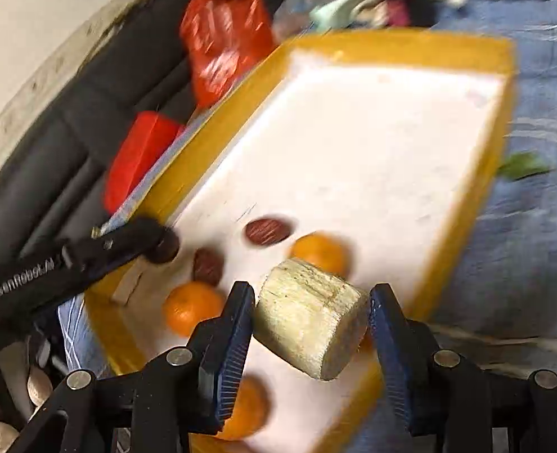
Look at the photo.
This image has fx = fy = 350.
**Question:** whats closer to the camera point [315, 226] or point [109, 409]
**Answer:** Point [109, 409] sits closer.

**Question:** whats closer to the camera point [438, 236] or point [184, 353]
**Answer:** Point [184, 353] sits closer.

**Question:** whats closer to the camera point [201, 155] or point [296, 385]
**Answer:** Point [296, 385] sits closer.

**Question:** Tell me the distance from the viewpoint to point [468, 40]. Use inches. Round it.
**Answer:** Approximately 8 inches.

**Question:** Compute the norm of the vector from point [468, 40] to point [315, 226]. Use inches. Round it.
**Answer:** I get 7 inches.

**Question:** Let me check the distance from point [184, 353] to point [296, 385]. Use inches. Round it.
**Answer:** Around 4 inches.

